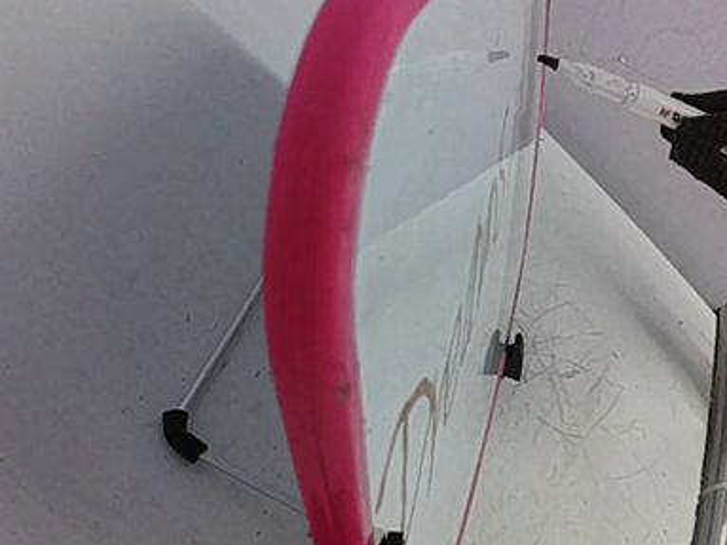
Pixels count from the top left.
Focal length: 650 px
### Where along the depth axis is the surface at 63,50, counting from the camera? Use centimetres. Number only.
37.4

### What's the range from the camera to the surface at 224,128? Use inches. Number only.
16.4

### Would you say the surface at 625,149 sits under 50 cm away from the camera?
no

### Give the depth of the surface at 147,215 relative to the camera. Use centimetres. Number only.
34.3

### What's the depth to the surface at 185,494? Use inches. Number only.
10.6

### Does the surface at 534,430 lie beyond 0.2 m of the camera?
yes

